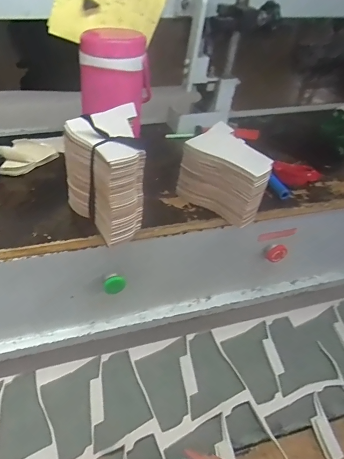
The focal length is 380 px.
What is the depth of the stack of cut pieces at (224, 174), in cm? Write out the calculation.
Edges: (183, 147), (265, 190)
True size ~ 15.5 cm
Size in the image = sqrt((265 - 183)**2 + (190 - 147)**2) = 93 px
Depth = focal length * true size / size in the image = 380 * 15.5 / 93 = 63.3 cm
